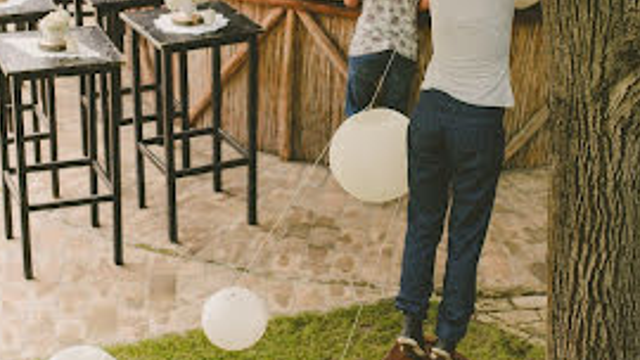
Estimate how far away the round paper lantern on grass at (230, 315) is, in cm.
519.1
